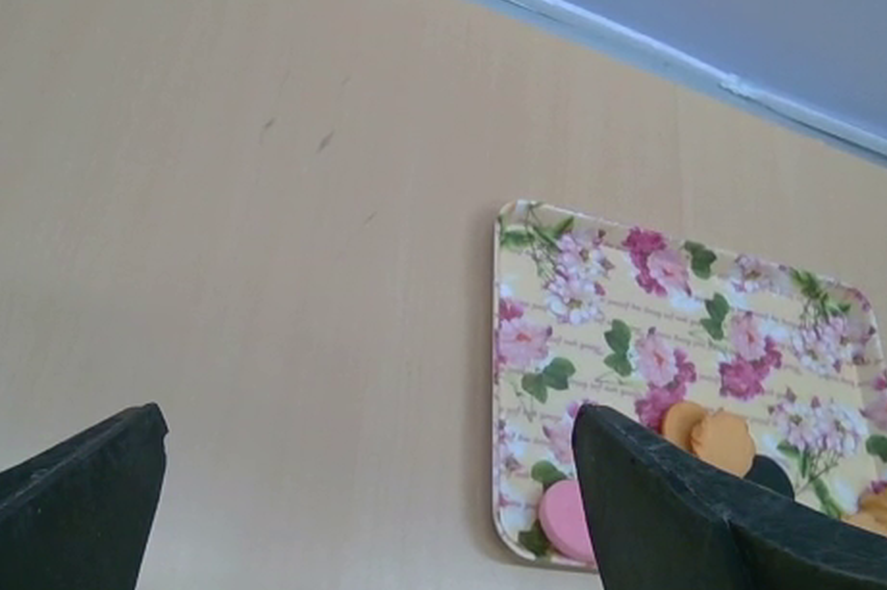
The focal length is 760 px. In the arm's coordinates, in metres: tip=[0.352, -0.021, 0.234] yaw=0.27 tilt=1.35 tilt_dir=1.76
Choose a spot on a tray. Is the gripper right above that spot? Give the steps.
Tray: pixel (682, 327)
Where the gripper would land: (227, 574)
Error right in the picture: about 0.269 m
Error up in the picture: about 0.160 m
Picture right, in the arm's axes = (cos(yaw), sin(yaw)) = (cos(0.27), sin(0.27)) = (0.964, 0.267)
Picture up, in the arm's axes = (-sin(yaw), cos(yaw)) = (-0.267, 0.964)
Move = error right * picture right + error up * picture up = 0.269 * (0.964, 0.267) + 0.160 * (-0.267, 0.964) = (0.217, 0.226) m
Target = tip + move = (0.352, -0.021) + (0.217, 0.226) = (0.569, 0.205) m
Length of the move = sqrt(0.217^2 + 0.226^2) = 0.313 m
Lined up (within 0.02 m)? 0.313 >= 0.02, so no
